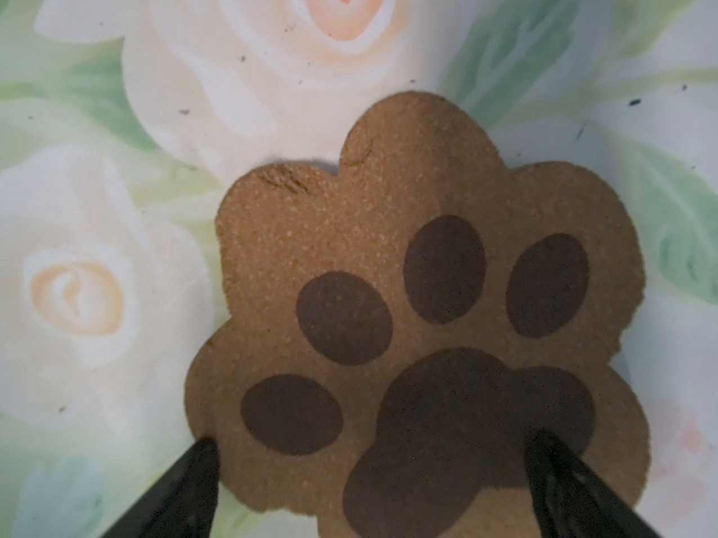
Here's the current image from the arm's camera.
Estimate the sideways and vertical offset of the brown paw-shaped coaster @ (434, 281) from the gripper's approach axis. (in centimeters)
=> Right by 1.5cm, up by 3.5cm
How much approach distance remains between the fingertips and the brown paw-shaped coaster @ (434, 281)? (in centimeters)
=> 1.5cm
